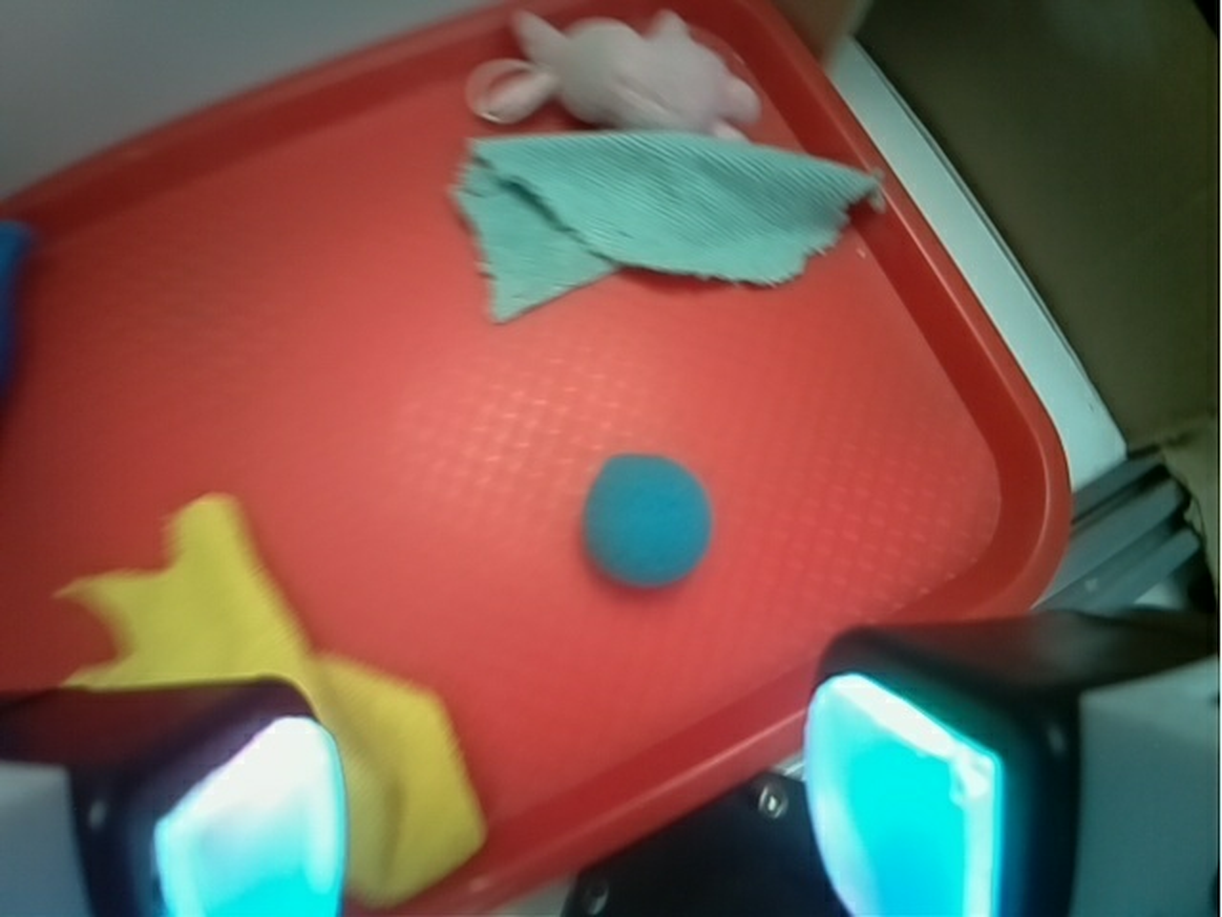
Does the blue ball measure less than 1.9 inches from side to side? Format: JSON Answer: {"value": true}
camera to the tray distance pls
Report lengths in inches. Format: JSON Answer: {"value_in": 8.8}
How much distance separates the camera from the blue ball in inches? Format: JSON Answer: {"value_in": 7.2}
